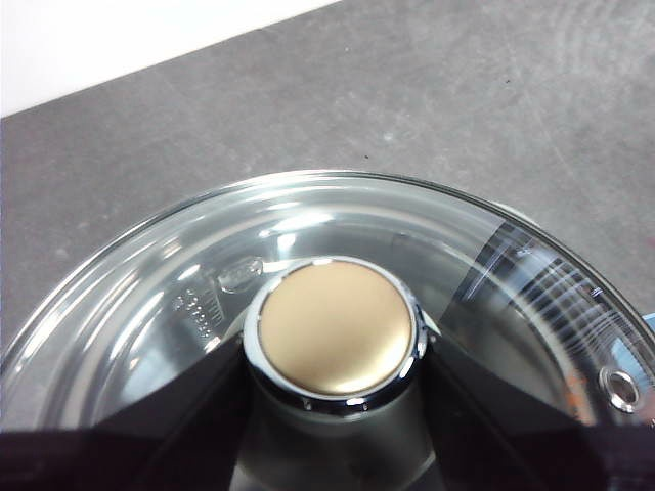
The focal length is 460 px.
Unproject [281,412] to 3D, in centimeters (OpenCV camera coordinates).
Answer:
(-1.2, 3.6, 10.1)

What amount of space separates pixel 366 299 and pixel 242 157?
1.320 ft

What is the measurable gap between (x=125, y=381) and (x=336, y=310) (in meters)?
0.10

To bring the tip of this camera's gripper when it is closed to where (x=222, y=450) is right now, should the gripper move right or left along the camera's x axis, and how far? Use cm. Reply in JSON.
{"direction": "left", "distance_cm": 2.4}

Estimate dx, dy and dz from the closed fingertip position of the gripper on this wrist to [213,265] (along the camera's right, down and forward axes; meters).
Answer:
(-0.049, -0.019, 0.054)

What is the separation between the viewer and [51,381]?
6.11 inches

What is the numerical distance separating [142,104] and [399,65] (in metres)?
0.31

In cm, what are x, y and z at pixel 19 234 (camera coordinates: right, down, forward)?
(-28.8, -1.1, 42.6)

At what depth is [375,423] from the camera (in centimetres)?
10.2

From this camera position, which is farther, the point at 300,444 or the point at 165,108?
the point at 165,108

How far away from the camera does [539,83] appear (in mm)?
558

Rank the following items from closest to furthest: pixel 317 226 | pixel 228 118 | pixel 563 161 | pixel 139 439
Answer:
1. pixel 139 439
2. pixel 317 226
3. pixel 563 161
4. pixel 228 118

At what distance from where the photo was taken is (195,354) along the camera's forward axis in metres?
0.18

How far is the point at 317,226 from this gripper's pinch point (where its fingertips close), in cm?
7.3

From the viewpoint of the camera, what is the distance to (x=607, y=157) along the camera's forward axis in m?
0.48

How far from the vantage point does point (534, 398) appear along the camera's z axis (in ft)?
0.29

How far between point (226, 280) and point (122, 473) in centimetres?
12.5

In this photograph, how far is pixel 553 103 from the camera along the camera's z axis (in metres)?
0.53

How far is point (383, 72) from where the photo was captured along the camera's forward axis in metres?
0.57

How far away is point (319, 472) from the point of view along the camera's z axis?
0.350 ft

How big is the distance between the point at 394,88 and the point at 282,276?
1.604ft

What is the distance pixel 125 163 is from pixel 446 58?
0.40 metres

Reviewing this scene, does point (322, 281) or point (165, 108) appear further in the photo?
point (165, 108)

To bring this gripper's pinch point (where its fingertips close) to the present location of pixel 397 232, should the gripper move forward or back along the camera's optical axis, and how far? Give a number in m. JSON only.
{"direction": "forward", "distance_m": 0.062}

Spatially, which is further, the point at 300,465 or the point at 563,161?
the point at 563,161

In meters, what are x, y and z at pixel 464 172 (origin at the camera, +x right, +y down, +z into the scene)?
(0.129, -0.074, 0.467)

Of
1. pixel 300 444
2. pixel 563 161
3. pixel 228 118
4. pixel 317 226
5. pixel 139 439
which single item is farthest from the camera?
pixel 228 118
